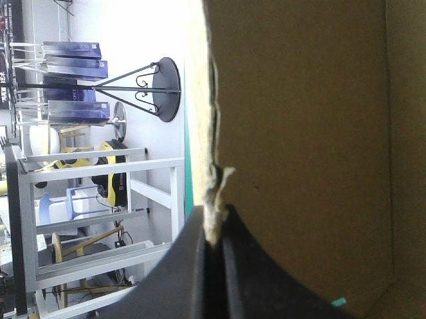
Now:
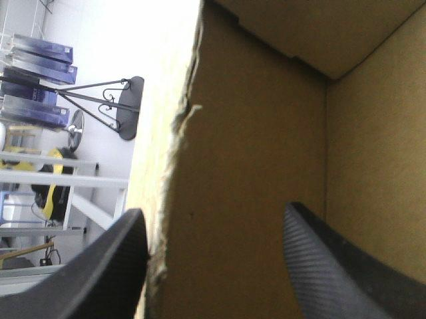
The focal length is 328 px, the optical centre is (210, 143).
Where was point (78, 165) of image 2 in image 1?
[129, 153]
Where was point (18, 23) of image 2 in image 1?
[45, 30]
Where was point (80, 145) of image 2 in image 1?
[126, 135]
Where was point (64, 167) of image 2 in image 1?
[117, 156]
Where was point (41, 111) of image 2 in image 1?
[84, 110]
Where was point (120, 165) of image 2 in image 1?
[167, 146]
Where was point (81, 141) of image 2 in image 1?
[126, 130]
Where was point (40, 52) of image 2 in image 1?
[71, 53]
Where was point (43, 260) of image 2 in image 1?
[117, 243]
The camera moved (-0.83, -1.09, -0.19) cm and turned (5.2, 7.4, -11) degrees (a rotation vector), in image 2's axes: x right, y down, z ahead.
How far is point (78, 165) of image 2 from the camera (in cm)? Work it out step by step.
In image 1: (129, 153)
Lens distortion: small
Without the rotation = (129, 153) rotated by (-5.2, -7.4, 11) degrees = (79, 163)
Disparity in y = 163 - 165 = -2 px, too small to triangulate
Depth ≈ 300.4 cm
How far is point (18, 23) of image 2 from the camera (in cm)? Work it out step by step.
In image 1: (45, 30)
Lens distortion: small
Without the rotation = (45, 30) rotated by (-5.2, -7.4, 11) degrees = (18, 21)
Disparity in y = 21 - 23 = -2 px, too small to triangulate
Depth ≈ 408.7 cm
